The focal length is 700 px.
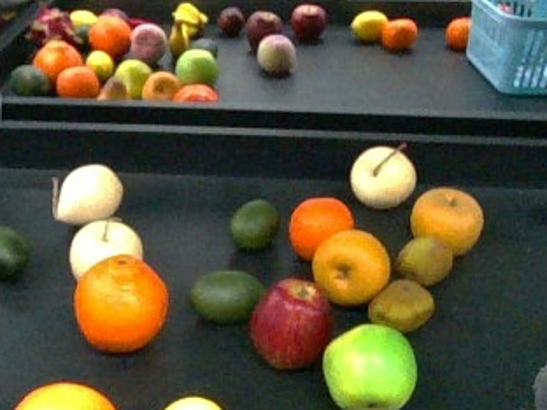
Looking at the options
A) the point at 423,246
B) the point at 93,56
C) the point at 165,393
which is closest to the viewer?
the point at 165,393

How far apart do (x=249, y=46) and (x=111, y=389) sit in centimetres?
132.4

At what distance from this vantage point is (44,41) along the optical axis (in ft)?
5.217

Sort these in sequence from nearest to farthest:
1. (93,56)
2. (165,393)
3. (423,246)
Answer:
1. (165,393)
2. (423,246)
3. (93,56)

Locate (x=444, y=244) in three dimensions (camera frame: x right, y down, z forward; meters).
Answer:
(0.204, 0.048, 0.871)

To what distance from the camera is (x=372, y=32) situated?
1.903 m

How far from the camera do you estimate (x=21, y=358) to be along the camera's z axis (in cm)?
69.4

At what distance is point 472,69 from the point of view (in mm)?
1721

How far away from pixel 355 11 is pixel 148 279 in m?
1.516

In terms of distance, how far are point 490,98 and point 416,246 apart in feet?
2.621

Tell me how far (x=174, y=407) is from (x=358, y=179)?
0.522m

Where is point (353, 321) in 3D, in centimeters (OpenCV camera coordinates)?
(8.6, 12.9, 78.3)

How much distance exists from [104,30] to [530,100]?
964 millimetres

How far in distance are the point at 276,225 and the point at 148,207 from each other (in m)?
0.204

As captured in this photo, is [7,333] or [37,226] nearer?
[7,333]

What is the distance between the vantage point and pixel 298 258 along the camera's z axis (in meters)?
0.899

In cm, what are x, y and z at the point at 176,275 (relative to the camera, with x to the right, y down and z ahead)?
(-12.0, 8.7, 84.9)

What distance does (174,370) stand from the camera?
0.694 m

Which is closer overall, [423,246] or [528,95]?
[423,246]

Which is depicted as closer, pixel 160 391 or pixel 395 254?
pixel 160 391

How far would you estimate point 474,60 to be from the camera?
173.2 cm

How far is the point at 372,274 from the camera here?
782 millimetres

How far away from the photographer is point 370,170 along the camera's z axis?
100.6 centimetres
